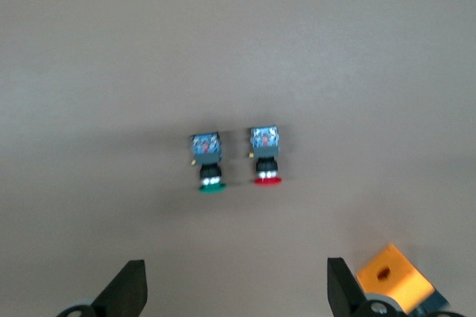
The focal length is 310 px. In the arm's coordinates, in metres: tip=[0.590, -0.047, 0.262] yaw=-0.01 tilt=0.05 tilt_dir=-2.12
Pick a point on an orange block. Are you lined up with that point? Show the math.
Orange block: at (391, 275)
Going straight down, the gripper lands at: (252, 164)
Error right in the image ≈ 0.181 m
Error up in the image ≈ -0.139 m
Image right, in the arm's axes = (cos(yaw), sin(yaw)) = (cos(-0.01), sin(-0.01)) = (1.000, -0.010)
Image up, in the arm's axes = (-sin(yaw), cos(yaw)) = (0.010, 1.000)
Move = error right × image right + error up × image up = 0.181 × (1.000, -0.010) + (-0.139) × (0.010, 1.000) = (0.180, -0.141) m
Target = tip + move = (0.590, -0.047) + (0.180, -0.141) = (0.770, -0.188) m
Distance to move = √(0.180² + (-0.141)²) = 0.229 m
Lined up (within 0.02 m)? 0.229 ≥ 0.02, so no
